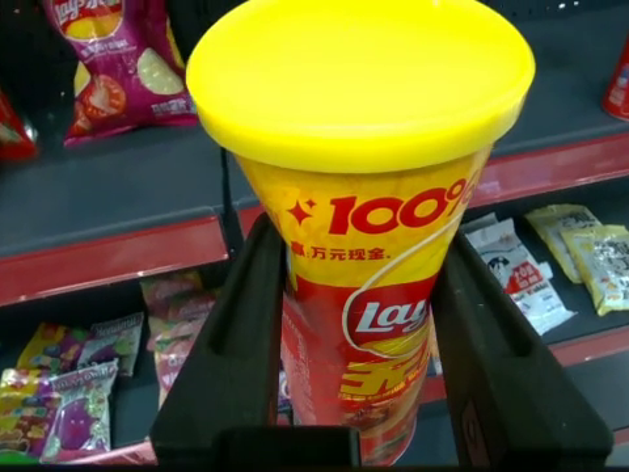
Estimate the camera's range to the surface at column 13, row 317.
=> approximately 81.0 cm
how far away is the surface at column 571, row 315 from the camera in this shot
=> approximately 71.4 cm
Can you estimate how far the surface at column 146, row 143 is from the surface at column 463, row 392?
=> approximately 46.5 cm
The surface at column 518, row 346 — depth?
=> approximately 7.7 cm
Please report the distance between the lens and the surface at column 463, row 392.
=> approximately 8.1 cm
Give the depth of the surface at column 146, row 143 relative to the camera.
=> approximately 47.3 cm
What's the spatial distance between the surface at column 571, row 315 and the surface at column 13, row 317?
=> approximately 101.9 cm
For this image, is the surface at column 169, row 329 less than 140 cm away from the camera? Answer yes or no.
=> yes
